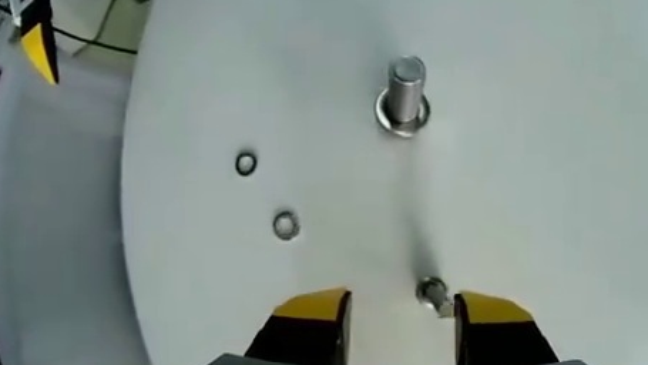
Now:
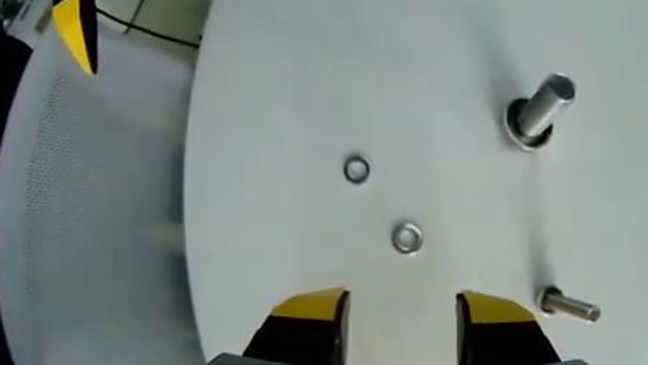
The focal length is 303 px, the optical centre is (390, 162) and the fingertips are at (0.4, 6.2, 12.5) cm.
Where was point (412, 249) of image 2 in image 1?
[291, 236]
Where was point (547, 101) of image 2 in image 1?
[400, 85]
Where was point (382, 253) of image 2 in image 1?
[265, 239]
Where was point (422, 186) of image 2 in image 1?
[300, 176]
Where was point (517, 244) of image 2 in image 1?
[390, 232]
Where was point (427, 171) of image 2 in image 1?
[305, 162]
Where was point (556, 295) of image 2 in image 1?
[435, 287]
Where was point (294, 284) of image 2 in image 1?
[210, 279]
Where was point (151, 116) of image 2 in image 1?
[97, 128]
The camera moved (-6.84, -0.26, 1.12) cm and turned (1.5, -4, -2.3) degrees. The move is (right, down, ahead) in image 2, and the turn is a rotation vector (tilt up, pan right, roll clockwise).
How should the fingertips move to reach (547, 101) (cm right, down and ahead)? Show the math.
In image 1: (400, 85)
Lens distortion: too large to triangulate
Depth by eye ≈ 14.2 cm
Right of the camera ≈ 8.3 cm
Down from the camera ≈ -3.2 cm
Offset = (right, down, depth) - fingertips = (8.3, -3.2, 14.2) - (0.4, 6.2, 12.5) = (7.9, -9.4, 1.7) cm
Is that point where the fingertips would close? no
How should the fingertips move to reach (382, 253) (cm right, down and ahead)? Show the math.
In image 1: (265, 239)
Lens distortion: too large to triangulate
Depth by eye ≈ 18.2 cm
Right of the camera = (x - centre x) * depth / focal length = (382 - 390) * 18.2 / 303 = -0.5 cm
Down from the camera = (y - centre y) * depth / focal length = (253 - 162) * 18.2 / 303 = 5.5 cm
Offset = (right, down, depth) - fingertips = (-0.5, 5.5, 18.2) - (0.4, 6.2, 12.5) = (-0.9, -0.7, 5.7) cm
Is that point where the fingertips would close? no
